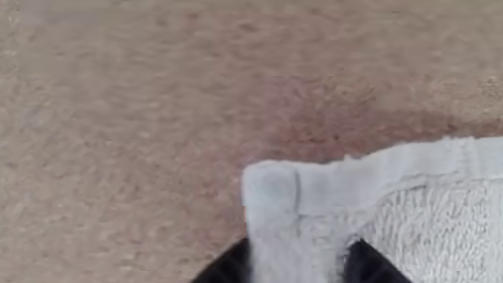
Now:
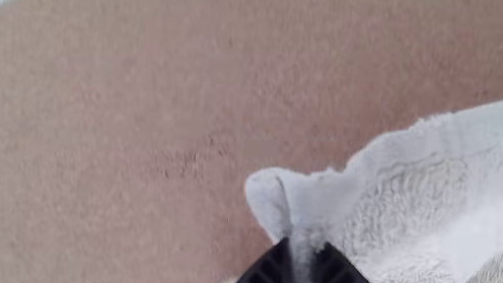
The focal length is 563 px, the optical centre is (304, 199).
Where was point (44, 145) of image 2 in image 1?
out of view
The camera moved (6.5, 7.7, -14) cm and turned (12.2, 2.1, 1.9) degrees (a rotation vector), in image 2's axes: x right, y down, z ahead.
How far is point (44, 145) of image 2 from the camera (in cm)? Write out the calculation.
Match in image 1: out of view, so can't triangulate
Depth ≈ 25.0 cm
